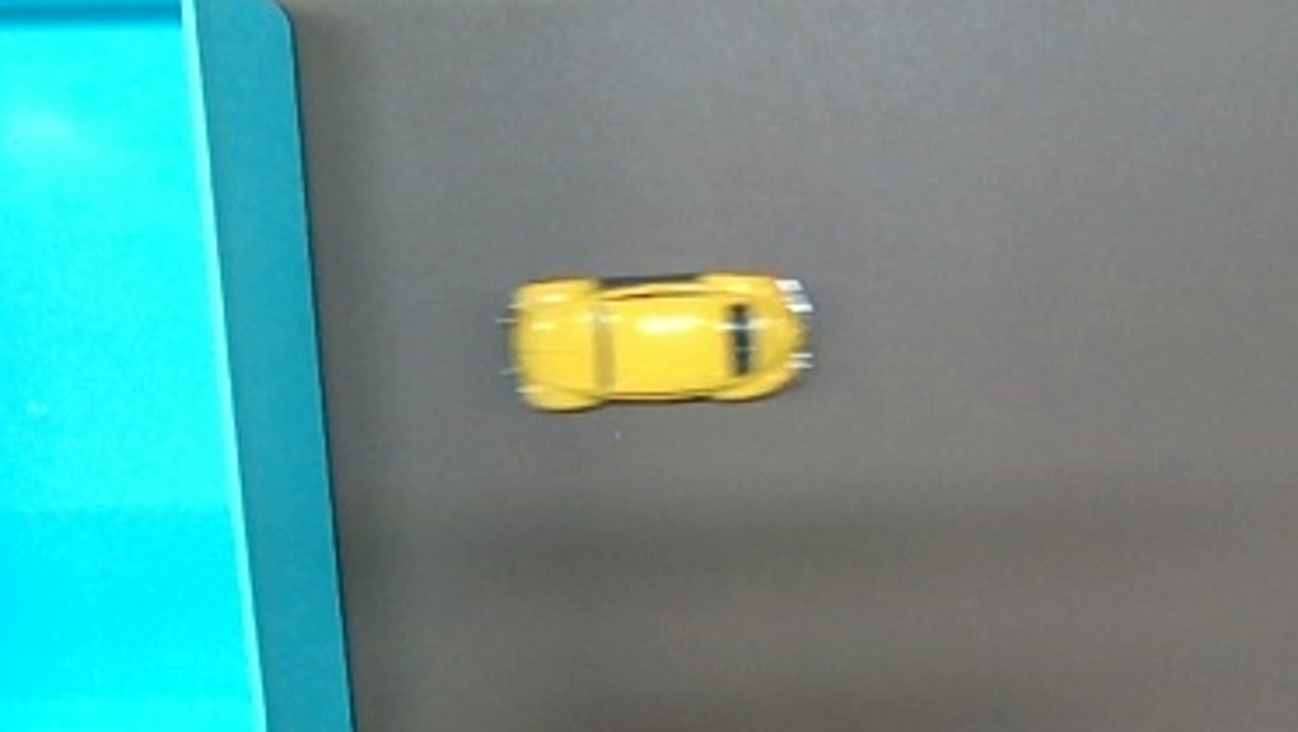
* **width of the car (cm):** 4.3
* **the car length (cm):** 11.1
* **lens-to-bin distance (cm):** 46.0
